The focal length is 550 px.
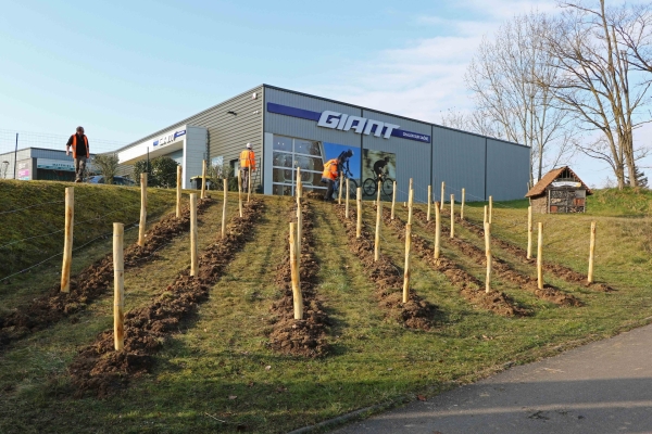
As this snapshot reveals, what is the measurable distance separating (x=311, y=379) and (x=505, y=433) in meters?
2.02

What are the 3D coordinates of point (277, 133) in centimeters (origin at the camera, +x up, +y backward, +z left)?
(395, -2614, 230)

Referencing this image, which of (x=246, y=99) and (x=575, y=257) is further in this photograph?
(x=246, y=99)

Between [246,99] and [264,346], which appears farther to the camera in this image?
[246,99]

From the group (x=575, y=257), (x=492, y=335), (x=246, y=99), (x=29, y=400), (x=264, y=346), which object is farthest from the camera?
(x=246, y=99)

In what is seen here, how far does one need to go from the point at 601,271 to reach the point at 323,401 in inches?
486

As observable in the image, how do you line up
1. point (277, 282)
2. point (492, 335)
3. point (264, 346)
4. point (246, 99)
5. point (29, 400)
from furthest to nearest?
point (246, 99) > point (277, 282) > point (492, 335) > point (264, 346) > point (29, 400)

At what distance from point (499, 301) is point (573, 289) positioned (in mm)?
3263

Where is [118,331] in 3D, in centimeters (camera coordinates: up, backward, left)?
(-128, -612, 231)

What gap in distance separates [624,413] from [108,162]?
2262cm

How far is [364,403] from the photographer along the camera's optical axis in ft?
16.7

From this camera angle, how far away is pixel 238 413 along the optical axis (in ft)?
15.6

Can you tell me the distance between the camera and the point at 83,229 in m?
12.4

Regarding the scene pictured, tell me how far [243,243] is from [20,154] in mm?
38869

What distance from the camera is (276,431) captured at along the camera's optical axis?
14.6 feet

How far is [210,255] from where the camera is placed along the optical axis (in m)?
11.2

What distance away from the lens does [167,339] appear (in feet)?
21.7

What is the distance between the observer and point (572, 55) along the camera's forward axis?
33.1 metres

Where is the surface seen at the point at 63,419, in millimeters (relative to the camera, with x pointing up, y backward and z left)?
(-1681, -4559, 2177)

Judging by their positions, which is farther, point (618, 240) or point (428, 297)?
point (618, 240)

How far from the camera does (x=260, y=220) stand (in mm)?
15930

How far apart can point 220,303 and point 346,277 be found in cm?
317

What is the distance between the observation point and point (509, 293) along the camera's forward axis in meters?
11.0
